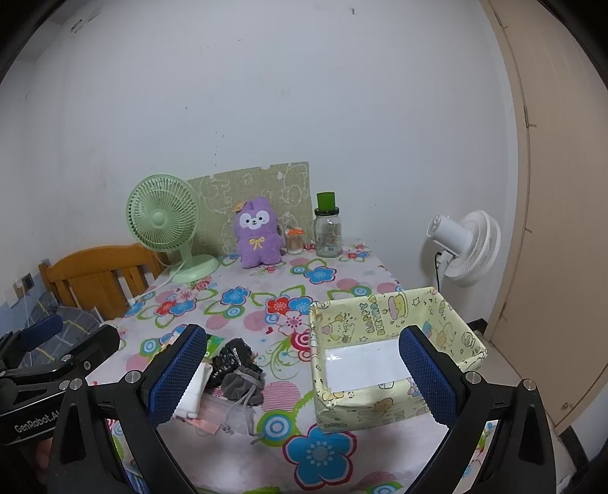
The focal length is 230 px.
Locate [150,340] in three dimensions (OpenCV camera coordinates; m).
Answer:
(-0.325, 0.172, 0.405)

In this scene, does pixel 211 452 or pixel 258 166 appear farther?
pixel 258 166

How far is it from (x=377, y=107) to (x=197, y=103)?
61.5 centimetres

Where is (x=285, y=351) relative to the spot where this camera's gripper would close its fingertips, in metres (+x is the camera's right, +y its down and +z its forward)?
(-0.028, 0.117, 0.248)

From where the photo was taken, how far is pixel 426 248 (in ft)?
2.903

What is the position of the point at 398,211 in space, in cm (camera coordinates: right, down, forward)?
(36.3, -18.4, 81.4)

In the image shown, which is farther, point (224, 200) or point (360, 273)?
point (224, 200)

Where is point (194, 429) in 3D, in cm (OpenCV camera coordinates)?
(-14.7, 23.2, 23.5)

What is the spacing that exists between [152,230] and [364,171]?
2.274ft

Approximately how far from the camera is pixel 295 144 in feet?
2.292

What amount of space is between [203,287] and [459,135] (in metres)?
1.097

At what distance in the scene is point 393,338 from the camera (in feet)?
1.140

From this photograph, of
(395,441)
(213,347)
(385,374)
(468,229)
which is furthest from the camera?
(468,229)

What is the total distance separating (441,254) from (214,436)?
2.748 feet

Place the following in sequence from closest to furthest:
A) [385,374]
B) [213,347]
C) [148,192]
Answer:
[385,374] → [213,347] → [148,192]

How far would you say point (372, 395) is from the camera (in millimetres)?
182

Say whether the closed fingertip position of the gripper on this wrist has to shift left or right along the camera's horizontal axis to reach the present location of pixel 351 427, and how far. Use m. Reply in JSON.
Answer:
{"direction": "right", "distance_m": 0.055}

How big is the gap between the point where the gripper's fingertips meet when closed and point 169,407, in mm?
84

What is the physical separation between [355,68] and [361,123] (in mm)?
215

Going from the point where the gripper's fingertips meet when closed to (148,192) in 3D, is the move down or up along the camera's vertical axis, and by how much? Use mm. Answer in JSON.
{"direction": "up", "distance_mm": 213}

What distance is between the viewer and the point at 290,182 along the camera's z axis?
750mm

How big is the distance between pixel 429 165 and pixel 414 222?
0.779ft

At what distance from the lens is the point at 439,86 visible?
0.611 m

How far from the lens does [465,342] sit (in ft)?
0.737

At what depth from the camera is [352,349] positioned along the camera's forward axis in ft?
1.134

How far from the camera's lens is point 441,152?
72.7 centimetres

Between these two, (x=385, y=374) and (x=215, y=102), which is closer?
(x=385, y=374)
